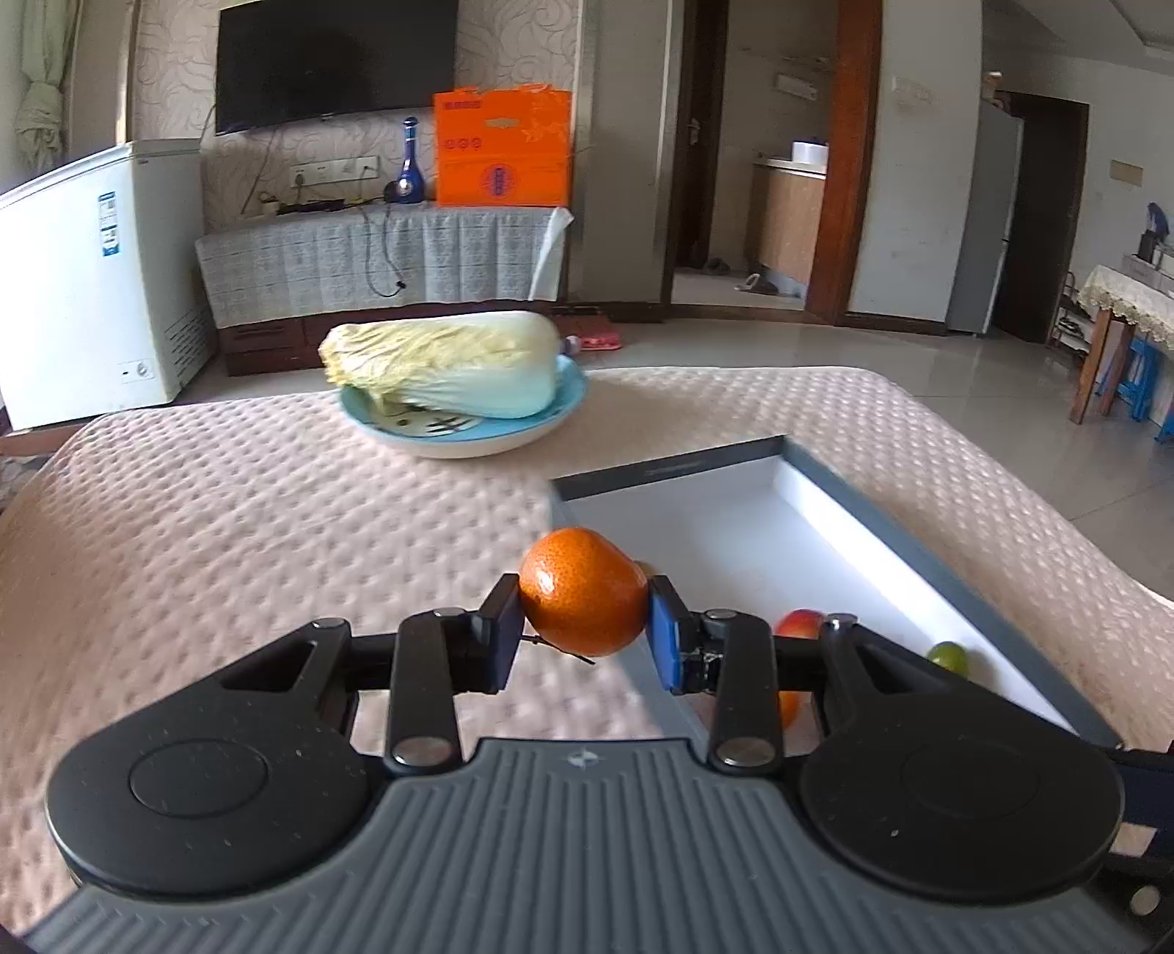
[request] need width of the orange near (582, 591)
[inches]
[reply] Something like 1.4 inches.
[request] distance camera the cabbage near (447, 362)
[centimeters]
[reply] Approximately 39.9 centimeters.
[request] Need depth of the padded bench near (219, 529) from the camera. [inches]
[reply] 12.0 inches from the camera.
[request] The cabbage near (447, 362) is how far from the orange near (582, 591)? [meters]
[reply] That's roughly 0.305 meters.
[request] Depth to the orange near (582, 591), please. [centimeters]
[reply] The orange near (582, 591) sits about 13.2 centimeters away.
